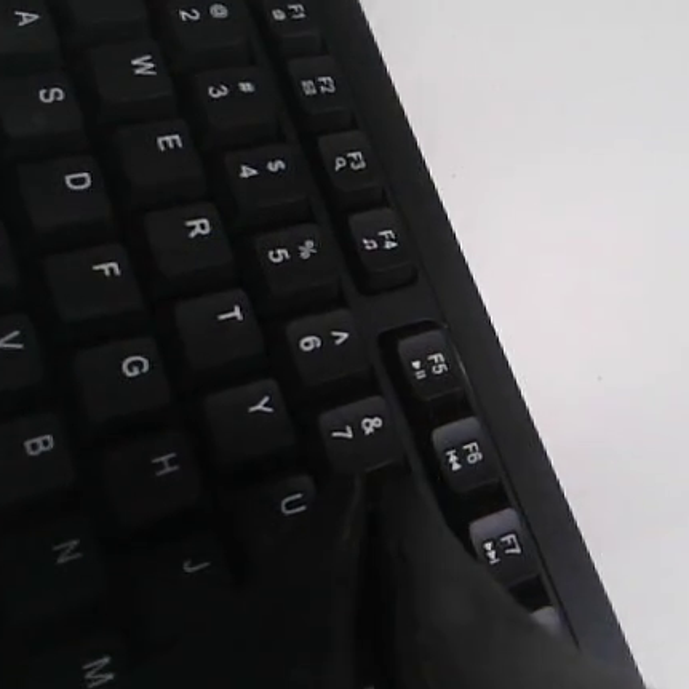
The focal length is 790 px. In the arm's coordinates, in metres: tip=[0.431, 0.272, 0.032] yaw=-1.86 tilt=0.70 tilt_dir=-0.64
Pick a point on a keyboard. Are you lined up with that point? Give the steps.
Keyboard: at (163, 296)
Spot straight below the gripper: (329, 574)
Error right in the picture ~ -0.033 m
Error up in the picture ~ 0.051 m
Picture right, in the arm's axes = (cos(yaw), sin(yaw)) = (cos(-1.86), sin(-1.86)) = (-0.285, -0.958)
Picture up, in the arm's axes = (-sin(yaw), cos(yaw)) = (0.958, -0.285)
Move = error right * picture right + error up * picture up = -0.033 * (-0.285, -0.958) + 0.051 * (0.958, -0.285) = (0.058, 0.017) m
Goal = tip + move = (0.431, 0.272) + (0.058, 0.017) = (0.489, 0.289) m
Length of the move = sqrt(0.058**2 + 0.017**2) = 0.060 m
Lined up (within 0.02 m)? 0.060 >= 0.02, so no
